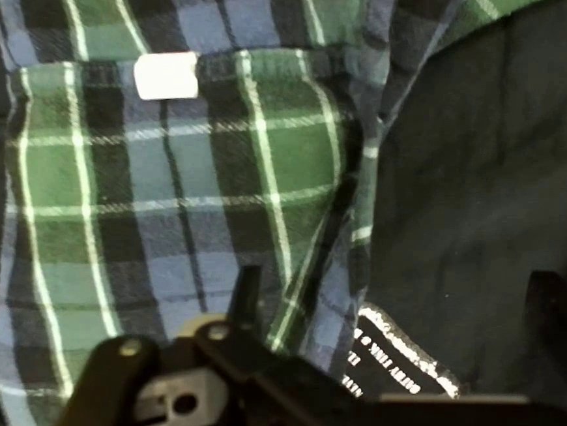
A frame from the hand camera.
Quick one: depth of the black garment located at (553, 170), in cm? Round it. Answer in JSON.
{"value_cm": 22}
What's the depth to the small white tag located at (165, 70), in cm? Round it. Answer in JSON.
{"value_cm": 19}
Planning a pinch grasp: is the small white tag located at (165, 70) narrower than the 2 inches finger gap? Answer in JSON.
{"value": true}
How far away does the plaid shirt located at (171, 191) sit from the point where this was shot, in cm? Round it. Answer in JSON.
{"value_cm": 20}
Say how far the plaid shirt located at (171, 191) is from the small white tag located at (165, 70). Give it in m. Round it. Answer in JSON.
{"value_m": 0.05}
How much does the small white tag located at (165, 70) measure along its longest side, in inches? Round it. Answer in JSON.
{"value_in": 1}
